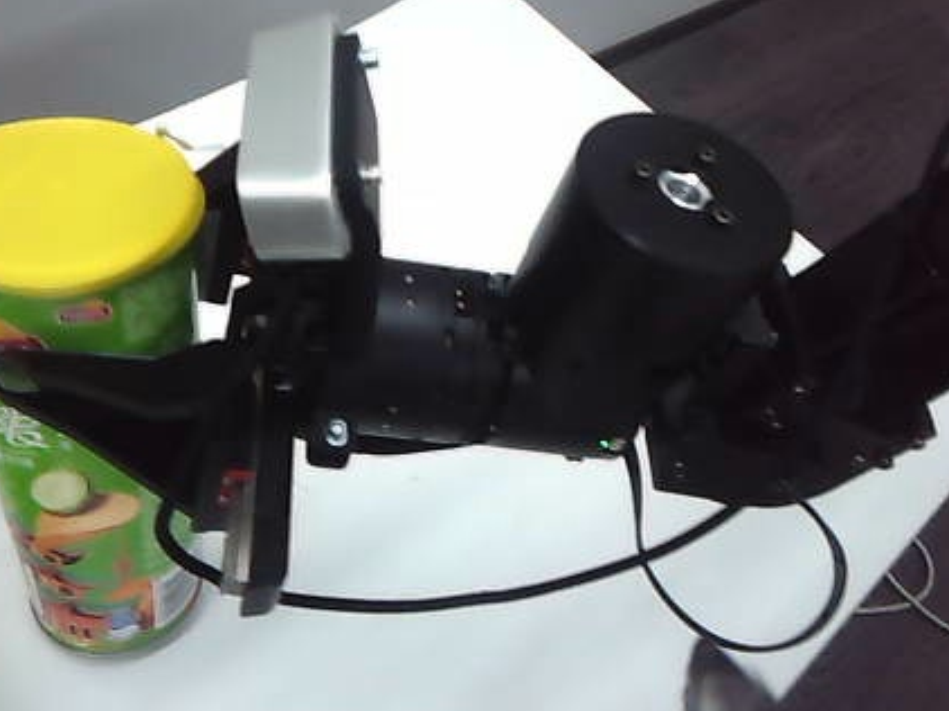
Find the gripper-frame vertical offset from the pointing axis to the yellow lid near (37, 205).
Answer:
Down 3.7 cm
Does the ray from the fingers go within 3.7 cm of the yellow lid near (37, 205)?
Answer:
No
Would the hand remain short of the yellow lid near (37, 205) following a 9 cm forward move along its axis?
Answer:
Yes
